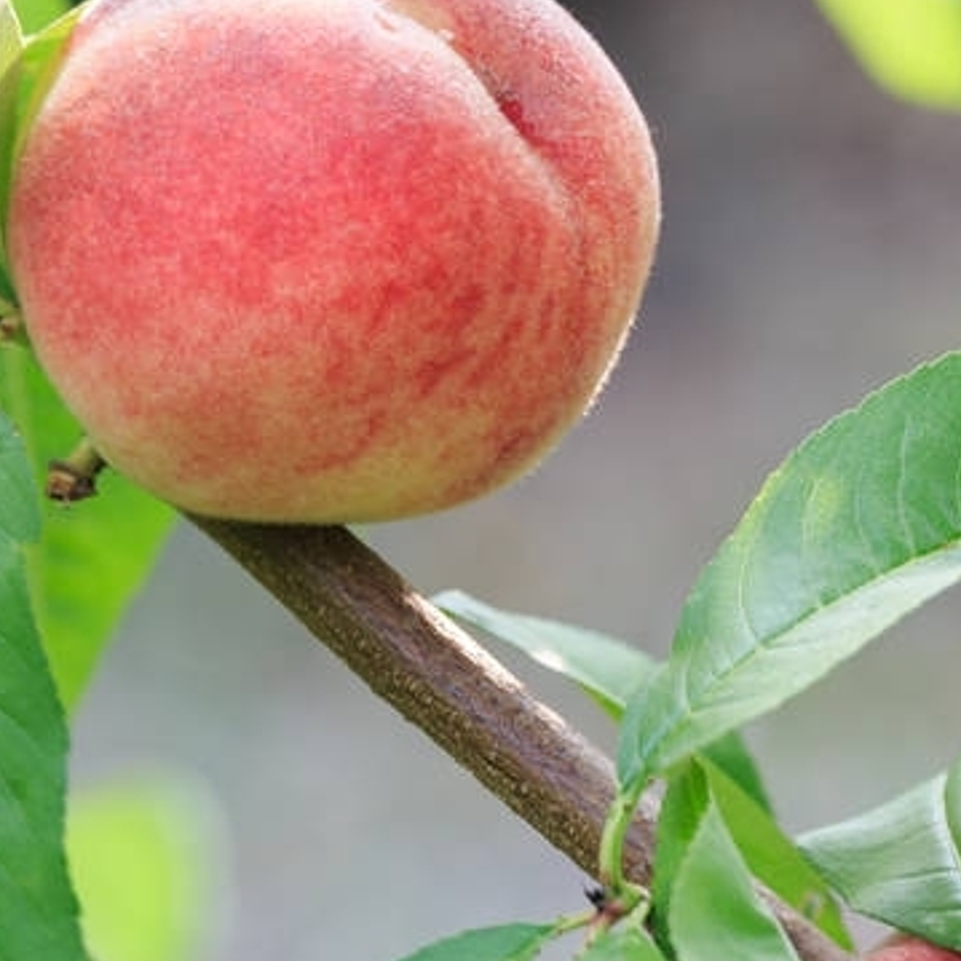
The ripe peach @ (330, 218) is it farther from camera than pixel (108, 558)?
Options: Yes | No
No
Please tell me the depth of pixel (343, 247) as seen from the camera.
Options: 45 centimeters | 84 centimeters | 24 centimeters | 159 centimeters
45 centimeters
Range to the brown branch @ (282, 560)?
Options: 46 centimeters | 94 centimeters
46 centimeters
distance from camera to pixel (882, 443)?
Options: 90 centimeters | 45 centimeters
45 centimeters
How far away from the viewer does pixel (175, 341) sit?
Options: 96 centimeters | 45 centimeters
45 centimeters
Give me the direct distance from the ripe peach @ (330, 218) to the brown branch @ (282, 560).
Options: 8 centimeters | 4 centimeters
4 centimeters
